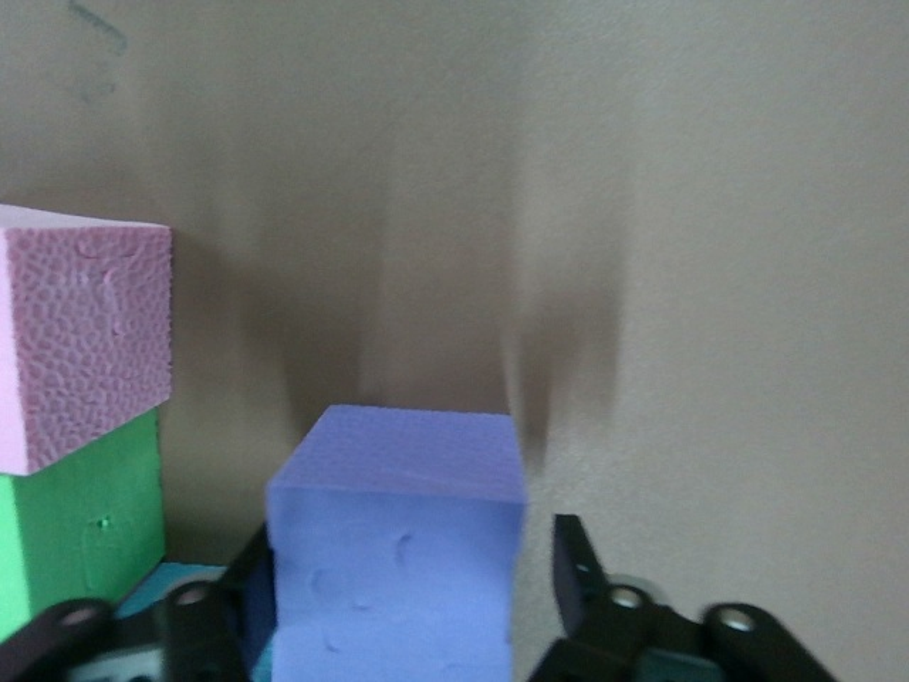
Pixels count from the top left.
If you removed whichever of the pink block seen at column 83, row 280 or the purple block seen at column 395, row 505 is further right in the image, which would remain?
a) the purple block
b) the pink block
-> b)
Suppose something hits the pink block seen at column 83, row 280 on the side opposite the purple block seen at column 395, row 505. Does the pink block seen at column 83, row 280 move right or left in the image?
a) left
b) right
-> b)
